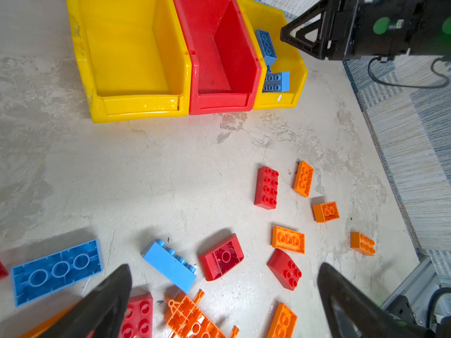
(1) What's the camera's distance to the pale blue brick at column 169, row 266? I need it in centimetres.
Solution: approximately 21.1 cm
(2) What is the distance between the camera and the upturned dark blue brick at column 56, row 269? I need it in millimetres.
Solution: approximately 179 mm
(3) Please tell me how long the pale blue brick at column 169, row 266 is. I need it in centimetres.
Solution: approximately 6.6 cm
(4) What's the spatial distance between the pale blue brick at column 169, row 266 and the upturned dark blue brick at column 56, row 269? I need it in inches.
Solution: approximately 4.1 in
